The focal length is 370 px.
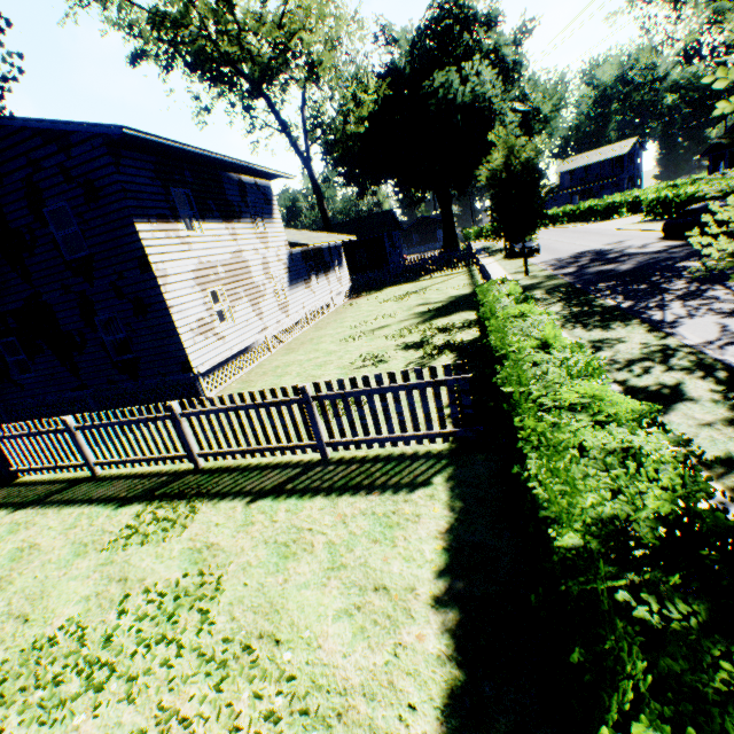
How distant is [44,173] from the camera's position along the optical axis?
11.0 metres

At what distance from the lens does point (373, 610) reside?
162 inches

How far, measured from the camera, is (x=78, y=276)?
39.6ft

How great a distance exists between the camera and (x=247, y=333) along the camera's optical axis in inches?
614

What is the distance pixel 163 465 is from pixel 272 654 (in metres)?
6.34

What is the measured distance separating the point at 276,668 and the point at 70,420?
26.6 ft

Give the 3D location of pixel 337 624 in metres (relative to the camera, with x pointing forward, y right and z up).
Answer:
(4.05, -0.32, -2.84)

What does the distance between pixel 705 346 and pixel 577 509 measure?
827 cm

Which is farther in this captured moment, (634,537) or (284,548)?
(284,548)

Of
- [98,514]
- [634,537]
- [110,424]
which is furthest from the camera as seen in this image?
[110,424]

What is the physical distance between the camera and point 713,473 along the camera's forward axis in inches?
185

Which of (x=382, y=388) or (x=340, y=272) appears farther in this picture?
(x=340, y=272)

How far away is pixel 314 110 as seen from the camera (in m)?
32.2

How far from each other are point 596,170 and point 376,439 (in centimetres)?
7673

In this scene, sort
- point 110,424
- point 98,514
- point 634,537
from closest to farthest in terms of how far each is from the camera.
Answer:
point 634,537, point 98,514, point 110,424

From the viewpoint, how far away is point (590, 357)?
4.81m

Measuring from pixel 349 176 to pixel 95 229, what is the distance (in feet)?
136

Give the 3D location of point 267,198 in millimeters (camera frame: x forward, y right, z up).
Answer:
(18969, -5127, 8684)

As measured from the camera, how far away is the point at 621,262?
19.0 metres

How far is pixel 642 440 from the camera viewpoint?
3.02m

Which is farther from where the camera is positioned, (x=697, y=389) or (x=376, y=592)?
(x=697, y=389)

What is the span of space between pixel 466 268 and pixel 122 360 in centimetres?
2622

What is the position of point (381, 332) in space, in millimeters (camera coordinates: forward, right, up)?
(16625, 649, 1585)
